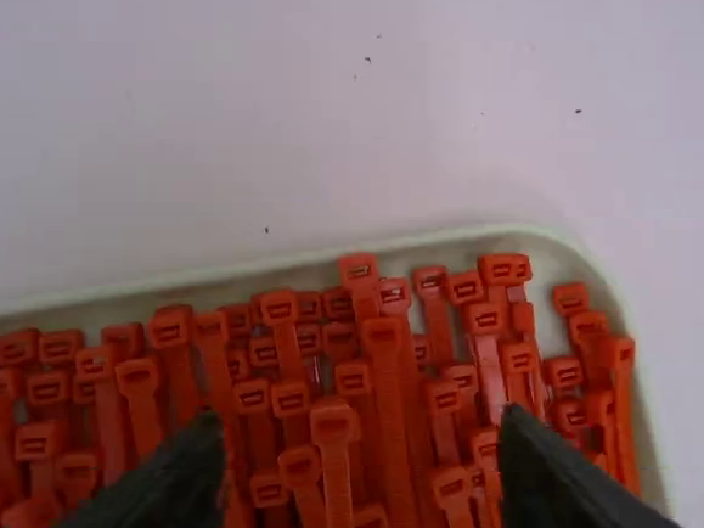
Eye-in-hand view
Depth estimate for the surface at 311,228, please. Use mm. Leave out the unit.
140
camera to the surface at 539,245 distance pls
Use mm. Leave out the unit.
136
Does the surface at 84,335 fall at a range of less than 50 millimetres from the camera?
no
